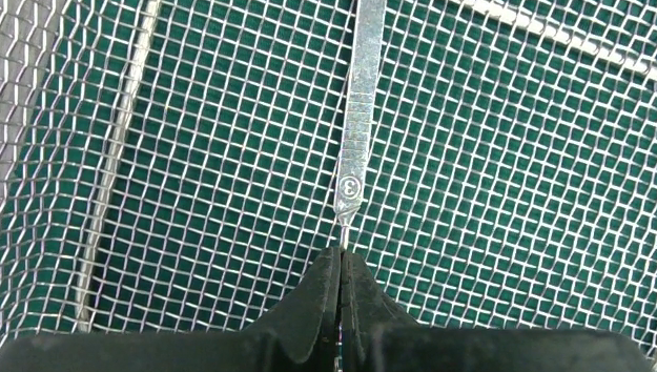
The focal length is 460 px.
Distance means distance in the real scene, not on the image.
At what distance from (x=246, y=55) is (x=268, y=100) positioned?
0.61 inches

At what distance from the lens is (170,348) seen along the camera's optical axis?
0.108 ft

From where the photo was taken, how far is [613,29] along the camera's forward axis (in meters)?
0.152

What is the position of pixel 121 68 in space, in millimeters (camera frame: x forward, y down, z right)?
(145, -36, -64)

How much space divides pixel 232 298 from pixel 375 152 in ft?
0.226

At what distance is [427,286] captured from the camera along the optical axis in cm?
15.8

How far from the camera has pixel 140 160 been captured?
14.9cm

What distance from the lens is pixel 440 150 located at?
154 millimetres

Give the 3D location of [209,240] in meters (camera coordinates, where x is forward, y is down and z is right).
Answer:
(0.152, 0.018, -0.039)

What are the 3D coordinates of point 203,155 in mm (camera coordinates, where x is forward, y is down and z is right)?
(149, -10, -40)

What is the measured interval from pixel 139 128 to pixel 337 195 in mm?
67

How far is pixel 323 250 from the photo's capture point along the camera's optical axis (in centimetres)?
14.2

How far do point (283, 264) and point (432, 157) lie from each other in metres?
0.062

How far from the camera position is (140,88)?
147 millimetres

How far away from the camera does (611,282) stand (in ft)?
0.535

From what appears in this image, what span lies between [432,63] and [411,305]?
0.083 metres

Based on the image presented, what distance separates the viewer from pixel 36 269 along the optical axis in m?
0.146

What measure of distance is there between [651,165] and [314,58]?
127 millimetres
